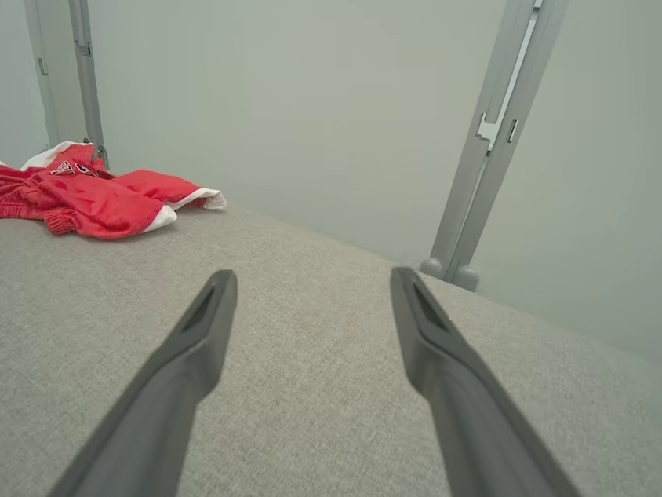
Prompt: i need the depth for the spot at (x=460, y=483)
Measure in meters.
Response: Depth: 0.066 m.

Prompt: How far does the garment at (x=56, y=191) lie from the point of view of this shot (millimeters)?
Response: It's about 377 mm away.

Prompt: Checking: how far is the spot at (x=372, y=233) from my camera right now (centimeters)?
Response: The spot at (x=372, y=233) sits about 78.7 cm away.

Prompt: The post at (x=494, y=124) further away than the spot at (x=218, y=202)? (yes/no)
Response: yes

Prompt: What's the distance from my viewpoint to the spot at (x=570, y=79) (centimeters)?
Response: 56.4 cm or so.

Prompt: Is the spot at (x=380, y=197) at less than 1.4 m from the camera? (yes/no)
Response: yes

